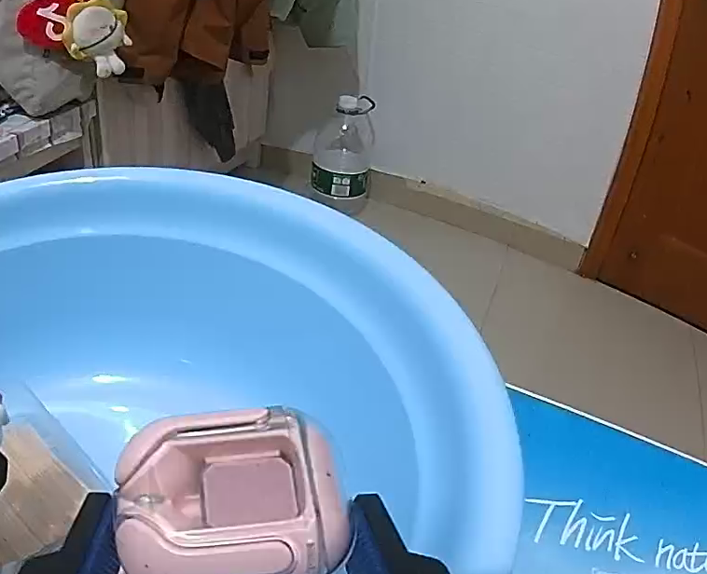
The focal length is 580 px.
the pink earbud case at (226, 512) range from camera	9.8 centimeters.
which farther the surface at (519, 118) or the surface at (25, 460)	The surface at (519, 118).
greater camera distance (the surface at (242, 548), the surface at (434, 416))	The surface at (434, 416).
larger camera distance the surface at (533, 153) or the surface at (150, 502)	The surface at (533, 153).
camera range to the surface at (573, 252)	152.4 centimeters.
